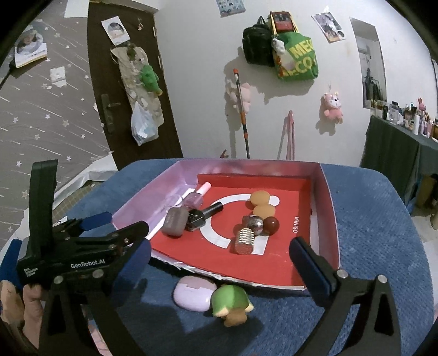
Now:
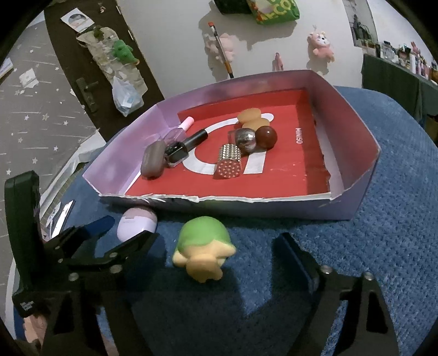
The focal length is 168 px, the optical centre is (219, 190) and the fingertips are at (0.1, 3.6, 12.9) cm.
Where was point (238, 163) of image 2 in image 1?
[250, 248]
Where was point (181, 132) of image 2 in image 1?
[199, 198]
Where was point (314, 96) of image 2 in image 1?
[315, 186]
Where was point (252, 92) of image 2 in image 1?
[264, 174]
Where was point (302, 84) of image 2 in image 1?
[308, 174]
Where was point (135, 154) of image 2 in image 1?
[155, 206]
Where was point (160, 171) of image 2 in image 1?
[181, 233]
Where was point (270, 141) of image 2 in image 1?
[273, 230]
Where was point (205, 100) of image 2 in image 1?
[224, 171]
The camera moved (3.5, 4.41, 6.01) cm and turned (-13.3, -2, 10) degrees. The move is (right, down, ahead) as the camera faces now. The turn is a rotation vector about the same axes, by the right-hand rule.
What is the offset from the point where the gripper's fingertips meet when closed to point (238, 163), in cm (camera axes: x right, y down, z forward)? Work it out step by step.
In image 1: (250, 248)
Lens distortion: too large to triangulate
Depth ~ 17.0 cm
Right of the camera = (x - centre x) * depth / focal length = (238 - 219) * 17.0 / 168 = 1.9 cm
Down from the camera = (y - centre y) * depth / focal length = (163 - 190) * 17.0 / 168 = -2.7 cm
From the fingertips = (right, down, depth) - fingertips = (1.9, -2.7, 17.0) - (0.1, 3.6, 12.9) = (1.8, -6.3, 4.1) cm
Would closing now pinch that exact spot? no
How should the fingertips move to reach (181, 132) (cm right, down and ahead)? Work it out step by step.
In image 1: (199, 198)
Lens distortion: too large to triangulate
Depth ~ 27.4 cm
Right of the camera ~ -6.6 cm
Down from the camera ~ -10.0 cm
From the fingertips = (right, down, depth) - fingertips = (-6.6, -10.0, 27.4) - (0.1, 3.6, 12.9) = (-6.7, -13.6, 14.5) cm
Would closing now pinch that exact spot? no
